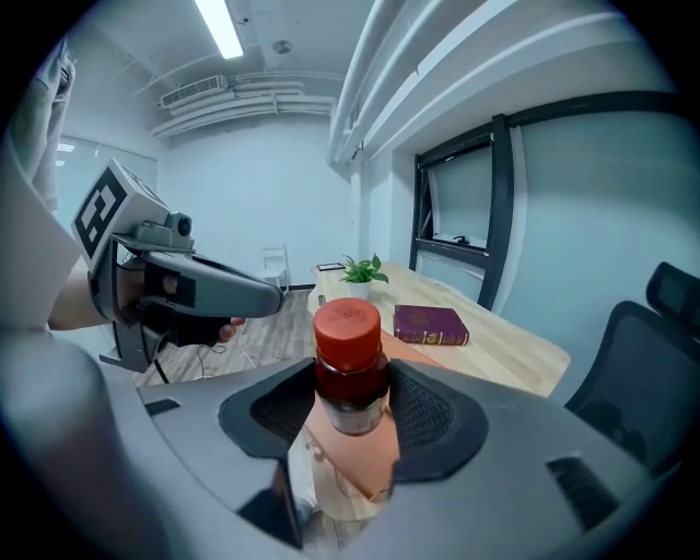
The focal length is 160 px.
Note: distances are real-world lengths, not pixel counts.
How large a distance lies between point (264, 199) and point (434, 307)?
2.58 metres

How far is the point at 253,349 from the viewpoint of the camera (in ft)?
4.53

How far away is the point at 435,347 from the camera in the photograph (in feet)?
1.42

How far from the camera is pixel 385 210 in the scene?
1655 millimetres

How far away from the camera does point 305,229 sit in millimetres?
2403

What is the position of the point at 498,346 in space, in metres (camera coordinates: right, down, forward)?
(0.457, 0.212, 0.400)

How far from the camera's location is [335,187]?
2301mm

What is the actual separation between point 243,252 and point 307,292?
1.22 meters

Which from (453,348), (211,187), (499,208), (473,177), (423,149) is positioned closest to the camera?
(453,348)

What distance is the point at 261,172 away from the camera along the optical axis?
1997 mm

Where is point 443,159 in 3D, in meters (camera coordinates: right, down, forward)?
(0.741, -0.983, 1.079)

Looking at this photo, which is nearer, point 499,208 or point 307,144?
point 499,208

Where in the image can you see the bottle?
[350, 366]

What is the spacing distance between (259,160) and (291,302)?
217.7cm

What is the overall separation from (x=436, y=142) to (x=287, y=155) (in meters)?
2.02

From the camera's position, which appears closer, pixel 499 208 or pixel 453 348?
pixel 453 348

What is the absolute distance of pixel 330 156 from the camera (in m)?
1.91

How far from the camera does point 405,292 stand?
2.712 feet
